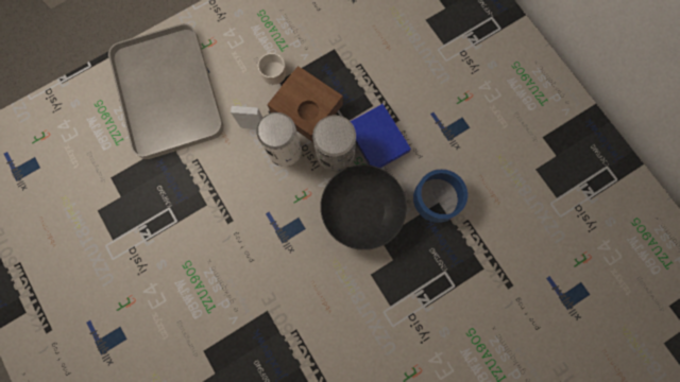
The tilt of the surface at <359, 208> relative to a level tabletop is 0 degrees.
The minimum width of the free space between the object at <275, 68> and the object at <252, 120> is 0.082 meters.
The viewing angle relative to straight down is 12 degrees.
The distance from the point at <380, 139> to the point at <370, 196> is 0.111 meters.
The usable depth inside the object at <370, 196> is 0.046 meters.
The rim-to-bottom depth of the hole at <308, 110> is 0.017 meters.
